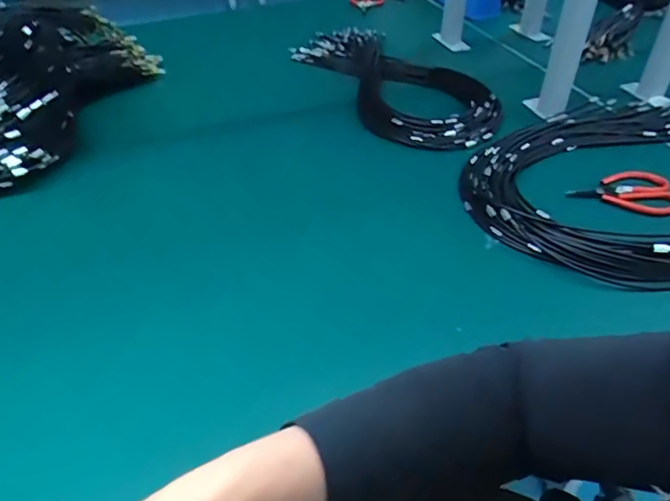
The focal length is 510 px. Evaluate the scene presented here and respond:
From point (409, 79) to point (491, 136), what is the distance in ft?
0.727

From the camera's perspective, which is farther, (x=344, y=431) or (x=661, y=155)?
(x=661, y=155)

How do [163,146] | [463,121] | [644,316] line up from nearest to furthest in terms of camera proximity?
[644,316] < [463,121] < [163,146]

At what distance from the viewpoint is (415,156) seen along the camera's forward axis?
78.0 cm

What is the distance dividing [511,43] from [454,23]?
138 mm

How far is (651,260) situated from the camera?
534mm

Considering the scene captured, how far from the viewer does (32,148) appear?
69.5 cm

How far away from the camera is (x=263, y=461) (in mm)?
236

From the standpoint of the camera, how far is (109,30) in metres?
0.941

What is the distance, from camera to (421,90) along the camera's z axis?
90.1cm

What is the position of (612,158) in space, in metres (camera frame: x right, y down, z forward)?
(0.395, -0.131, 0.726)

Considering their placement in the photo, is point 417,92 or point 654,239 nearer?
point 654,239

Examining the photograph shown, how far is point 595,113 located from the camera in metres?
0.809

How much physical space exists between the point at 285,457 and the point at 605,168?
636mm

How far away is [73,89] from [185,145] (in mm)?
197

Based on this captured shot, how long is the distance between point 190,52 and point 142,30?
0.657ft

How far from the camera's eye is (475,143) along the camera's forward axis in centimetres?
75.2

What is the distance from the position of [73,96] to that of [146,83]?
195 mm

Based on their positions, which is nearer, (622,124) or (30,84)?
(30,84)

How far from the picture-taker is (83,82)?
0.801 meters

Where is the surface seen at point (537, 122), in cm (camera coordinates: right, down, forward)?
(31.8, -20.1, 80.0)

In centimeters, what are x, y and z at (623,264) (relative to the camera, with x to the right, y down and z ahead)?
(30.6, 1.5, 54.2)

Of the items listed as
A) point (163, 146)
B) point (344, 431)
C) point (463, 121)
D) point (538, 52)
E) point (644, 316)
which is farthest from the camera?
point (538, 52)
